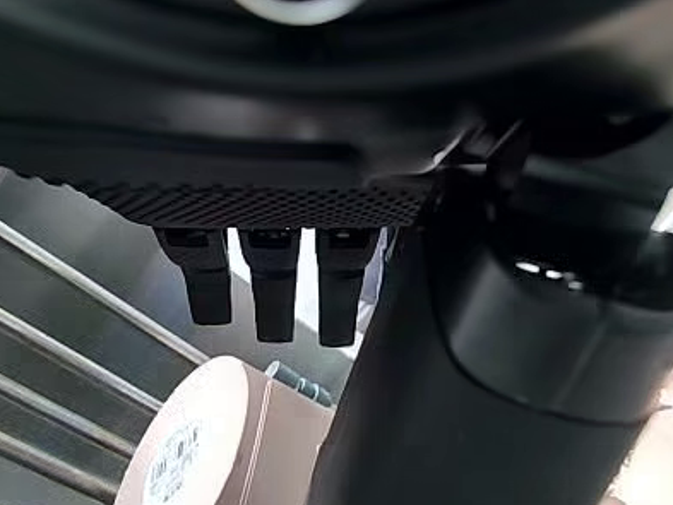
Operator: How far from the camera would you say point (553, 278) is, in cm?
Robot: 5.7 centimetres
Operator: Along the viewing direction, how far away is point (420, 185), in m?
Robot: 0.075 metres
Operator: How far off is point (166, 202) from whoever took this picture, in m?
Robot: 0.085 metres
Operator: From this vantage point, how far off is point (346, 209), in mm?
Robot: 81 millimetres
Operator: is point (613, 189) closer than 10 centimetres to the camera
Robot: Yes
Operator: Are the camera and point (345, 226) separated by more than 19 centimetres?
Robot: No
